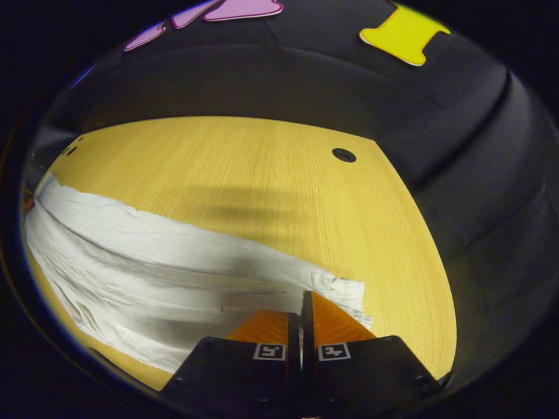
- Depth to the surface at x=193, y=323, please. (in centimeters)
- 11.7 centimeters.
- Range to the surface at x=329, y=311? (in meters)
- 0.100 meters.
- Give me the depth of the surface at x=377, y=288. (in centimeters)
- 18.2 centimeters.
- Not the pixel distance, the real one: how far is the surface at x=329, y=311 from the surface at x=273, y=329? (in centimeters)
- 4.0 centimeters.
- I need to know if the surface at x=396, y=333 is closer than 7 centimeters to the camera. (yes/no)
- No.
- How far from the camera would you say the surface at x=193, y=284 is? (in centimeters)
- 14.1 centimeters.
